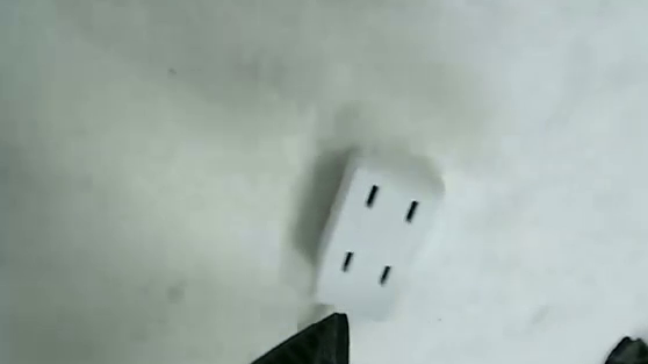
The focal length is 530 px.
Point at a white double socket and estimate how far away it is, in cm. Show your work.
Position in the image: (379, 233)
Edges: (327, 216), (418, 249)
Apparent size = √((418 - 327)² + (249 - 216)²) = 97 px
Actual size ≈ 3.3 cm
Depth = focal length × actual size / apparent size = 530 × 3.3 / 97 = 18.0 cm
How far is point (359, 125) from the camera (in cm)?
16.7
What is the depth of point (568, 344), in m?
0.197
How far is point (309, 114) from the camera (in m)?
0.167
